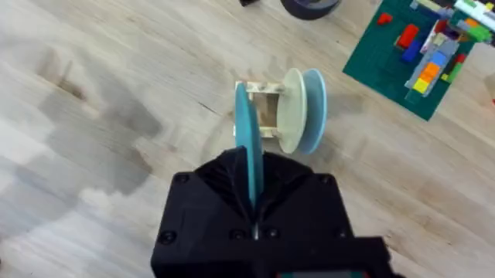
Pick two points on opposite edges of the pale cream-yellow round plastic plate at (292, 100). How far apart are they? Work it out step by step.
Real size ≈ 11.1 cm
Edges: (291, 69), (291, 152)
Size in pixels = 152 - 69 = 83 px
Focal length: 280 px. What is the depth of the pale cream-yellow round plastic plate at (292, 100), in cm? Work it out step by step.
Distance from the camera = focal length × real size / size in pixels = 280 × 11.1 / 83 = 37.4 cm
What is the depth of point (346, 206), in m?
0.457
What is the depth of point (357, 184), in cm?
45.5
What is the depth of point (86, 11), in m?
0.428
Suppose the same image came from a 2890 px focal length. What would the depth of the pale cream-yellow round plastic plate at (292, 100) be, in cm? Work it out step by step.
Distance from the camera = focal length × real size / size in pixels = 2890 × 11.1 / 83 = 386.5 cm
